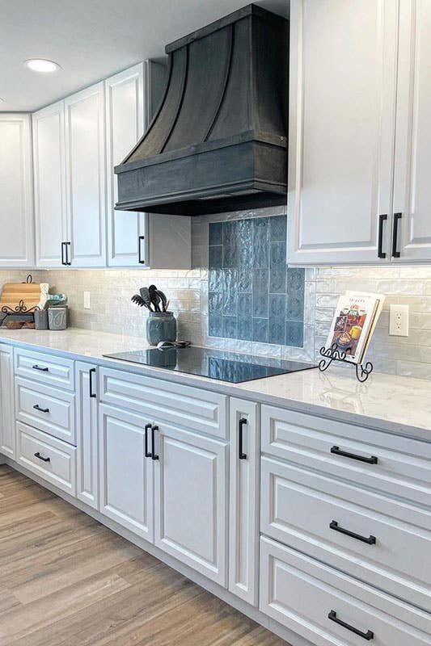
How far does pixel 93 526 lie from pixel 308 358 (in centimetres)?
143

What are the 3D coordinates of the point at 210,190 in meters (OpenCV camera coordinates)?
(-0.02, -0.54, 2.14)

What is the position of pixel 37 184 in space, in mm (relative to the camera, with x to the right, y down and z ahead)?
(-1221, -952, 3564)

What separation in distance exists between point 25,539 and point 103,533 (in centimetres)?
39

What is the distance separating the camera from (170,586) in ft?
7.20

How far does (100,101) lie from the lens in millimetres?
2965

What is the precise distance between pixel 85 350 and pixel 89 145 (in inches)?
48.4

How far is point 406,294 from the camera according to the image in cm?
202

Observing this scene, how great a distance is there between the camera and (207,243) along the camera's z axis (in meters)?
2.84

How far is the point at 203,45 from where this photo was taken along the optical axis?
7.74ft

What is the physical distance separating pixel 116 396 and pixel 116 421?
119mm

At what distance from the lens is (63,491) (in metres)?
2.97

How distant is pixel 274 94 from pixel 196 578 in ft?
6.75

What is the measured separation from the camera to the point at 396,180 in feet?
5.70

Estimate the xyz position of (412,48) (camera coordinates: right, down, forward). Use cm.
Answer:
(64, -89, 167)

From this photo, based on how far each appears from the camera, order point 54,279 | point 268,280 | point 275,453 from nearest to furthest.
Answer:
point 275,453 < point 268,280 < point 54,279

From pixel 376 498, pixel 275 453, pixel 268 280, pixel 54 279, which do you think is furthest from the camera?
pixel 54 279

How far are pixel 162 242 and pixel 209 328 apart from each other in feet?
1.75

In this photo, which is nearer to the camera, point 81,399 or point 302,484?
point 302,484

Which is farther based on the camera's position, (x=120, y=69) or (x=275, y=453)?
(x=120, y=69)

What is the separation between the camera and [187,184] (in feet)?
7.28

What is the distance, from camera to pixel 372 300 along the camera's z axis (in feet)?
6.63

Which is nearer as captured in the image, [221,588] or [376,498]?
[376,498]
